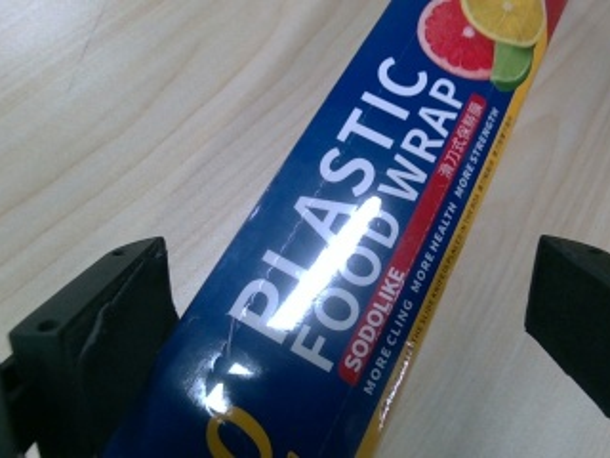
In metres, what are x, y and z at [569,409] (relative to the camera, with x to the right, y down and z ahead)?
(0.095, 0.065, 0.146)

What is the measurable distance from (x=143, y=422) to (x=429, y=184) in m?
0.08

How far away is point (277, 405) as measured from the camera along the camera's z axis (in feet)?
0.29

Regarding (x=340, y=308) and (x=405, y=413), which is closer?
(x=340, y=308)

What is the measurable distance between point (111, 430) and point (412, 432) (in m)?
0.10

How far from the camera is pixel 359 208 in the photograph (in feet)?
0.33

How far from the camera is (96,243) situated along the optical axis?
0.14 m

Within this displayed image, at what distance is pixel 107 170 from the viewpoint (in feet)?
0.50

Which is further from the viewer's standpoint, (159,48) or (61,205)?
(159,48)

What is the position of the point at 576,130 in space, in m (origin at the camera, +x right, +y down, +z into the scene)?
(0.122, -0.044, 0.184)

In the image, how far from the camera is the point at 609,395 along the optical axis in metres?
0.07

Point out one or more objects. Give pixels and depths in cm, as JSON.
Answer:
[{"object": "box", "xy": [353, 249], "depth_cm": 9.7}]

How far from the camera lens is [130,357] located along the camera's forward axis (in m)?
0.07

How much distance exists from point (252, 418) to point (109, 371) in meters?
0.03

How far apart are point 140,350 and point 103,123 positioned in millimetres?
110

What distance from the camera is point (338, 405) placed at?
0.09 meters

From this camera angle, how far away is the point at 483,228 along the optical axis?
0.536ft

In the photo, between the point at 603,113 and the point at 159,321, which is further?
the point at 603,113
